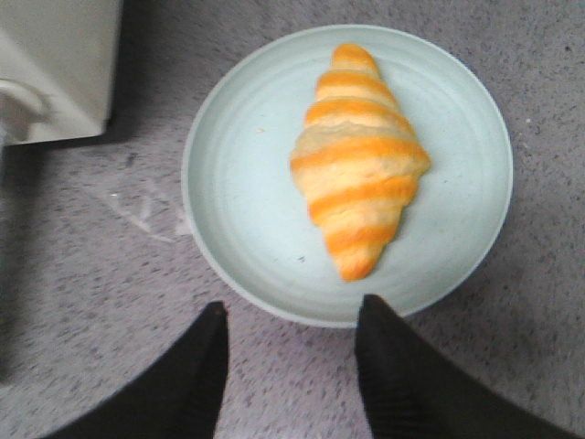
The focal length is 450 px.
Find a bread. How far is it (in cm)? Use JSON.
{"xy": [358, 157], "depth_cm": 24.9}
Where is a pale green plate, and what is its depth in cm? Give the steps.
Pixel: (254, 232)
Endpoints: (185, 208), (508, 140)
Apparent span = sqrt((508 - 185)**2 + (208 - 140)**2) = 330 px
Physical span ~ 19.9 cm
Depth = focal length * physical span / apparent span = 450 * 19.9 / 330 = 27.1 cm
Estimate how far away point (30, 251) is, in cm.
30.4
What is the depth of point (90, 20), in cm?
29.2
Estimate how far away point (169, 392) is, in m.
0.073
